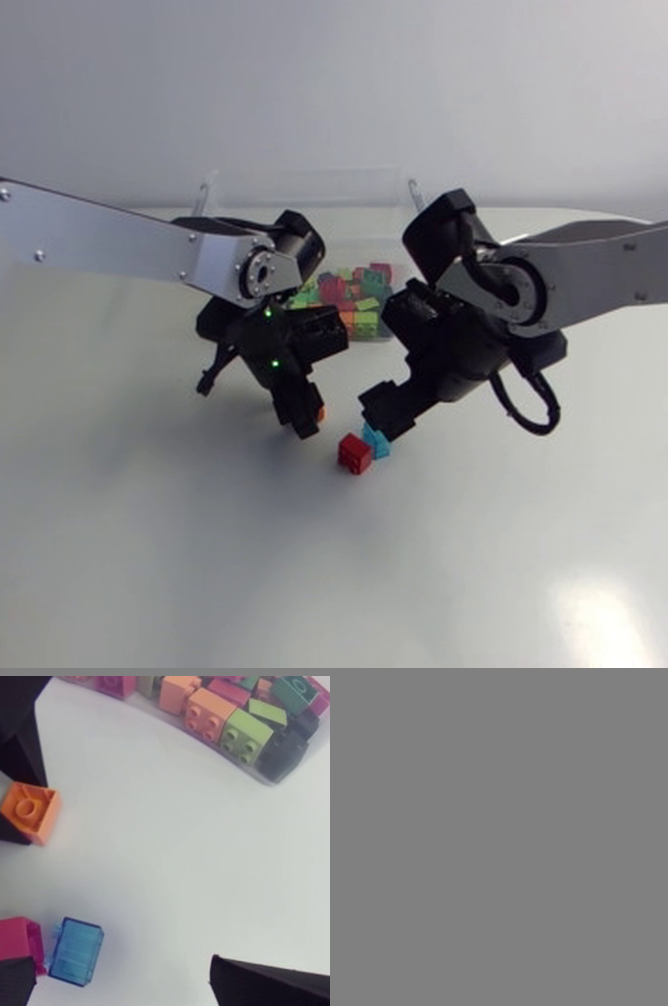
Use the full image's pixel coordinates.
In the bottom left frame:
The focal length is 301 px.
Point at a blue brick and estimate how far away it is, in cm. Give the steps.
Position in the image: (75, 953)
Opposite edges: (67, 981), (84, 922)
Span in the image = √((84 - 67)² + (981 - 922)²) = 61 px
Actual span ≈ 3.1 cm
Distance from the camera = focal length × actual span / span in the image = 301 × 3.1 / 61 = 15.3 cm
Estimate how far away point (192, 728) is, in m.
0.20
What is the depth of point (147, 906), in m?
0.18
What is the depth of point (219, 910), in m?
0.18
